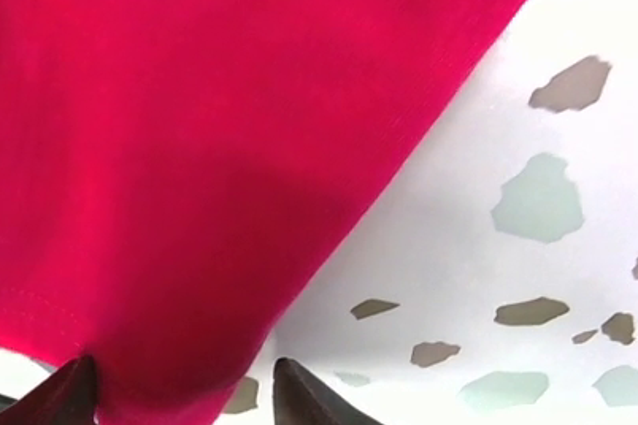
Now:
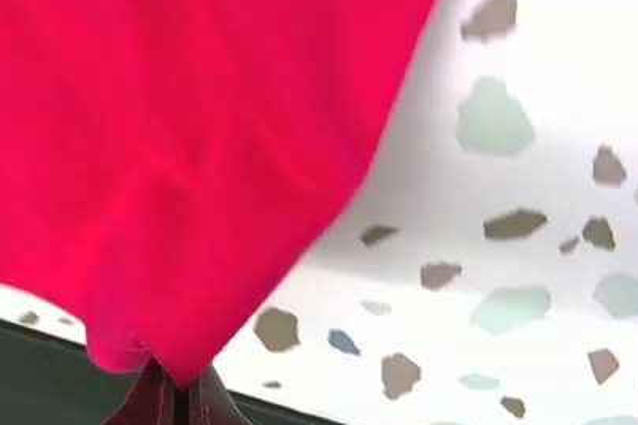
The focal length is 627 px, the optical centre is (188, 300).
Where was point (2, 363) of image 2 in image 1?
out of view
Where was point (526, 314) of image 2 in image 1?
[517, 397]
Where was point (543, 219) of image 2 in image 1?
[564, 309]
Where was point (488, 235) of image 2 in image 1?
[498, 320]
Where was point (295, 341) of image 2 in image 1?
[253, 405]
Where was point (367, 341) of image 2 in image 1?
hidden
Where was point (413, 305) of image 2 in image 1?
[396, 379]
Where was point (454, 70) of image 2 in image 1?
[510, 141]
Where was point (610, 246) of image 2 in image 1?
[627, 341]
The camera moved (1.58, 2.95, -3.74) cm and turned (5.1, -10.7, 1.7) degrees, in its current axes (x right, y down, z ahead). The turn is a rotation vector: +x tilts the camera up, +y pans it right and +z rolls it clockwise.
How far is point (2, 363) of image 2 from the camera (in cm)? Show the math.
Same point in image 1: out of view, so can't triangulate
Depth by eye ≈ 24.6 cm
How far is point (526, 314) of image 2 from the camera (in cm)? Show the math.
Same point in image 1: (517, 397)
Lens distortion: small
Without the rotation = (517, 397) rotated by (-5.1, 10.7, -1.7) degrees = (698, 459)
Parallax in x = 698 - 526 = 172 px
Pixels from centre = 698 - 188 = 510 px
Depth = (focal length × move right - pixels from centre × move ahead) / parallax = (627 × 1.58 - 510 × (-3.74)) / 172 = (990.66 - (-1907.4)) / 172 = 2898.06 / 172 = 16.8 cm
